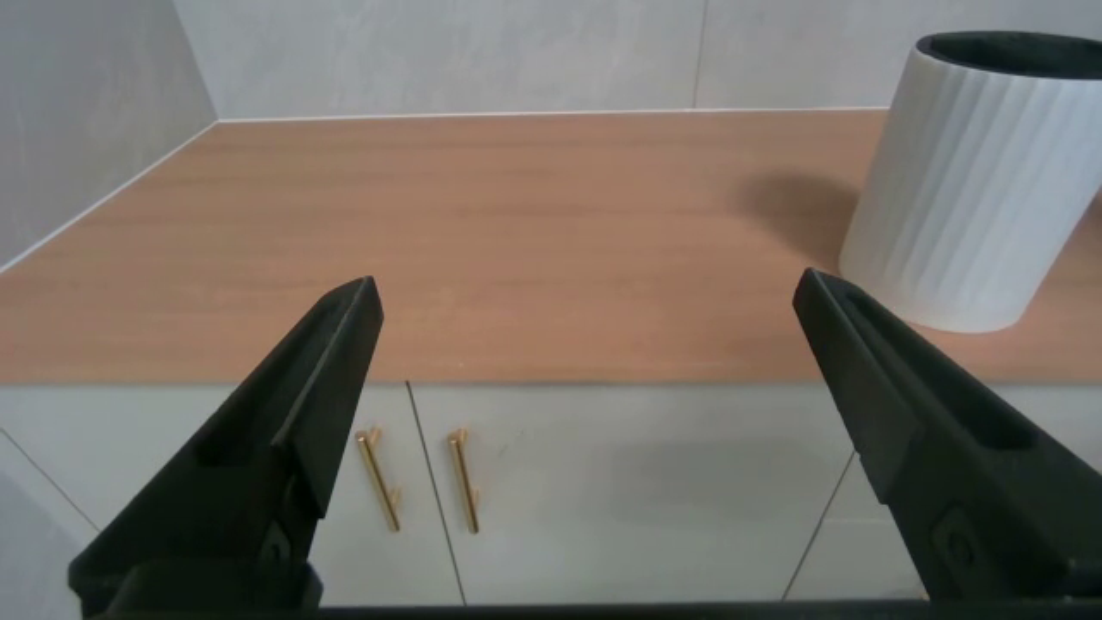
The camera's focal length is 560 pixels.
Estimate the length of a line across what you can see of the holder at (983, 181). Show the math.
Actual span ≈ 23.1 cm
Edges: (934, 327), (1034, 34)
Apparent span = √((1034 − 934)² + (327 − 34)²) = 310 px
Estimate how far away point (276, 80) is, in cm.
88.1
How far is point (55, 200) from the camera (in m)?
0.620
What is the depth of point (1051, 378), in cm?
41.9
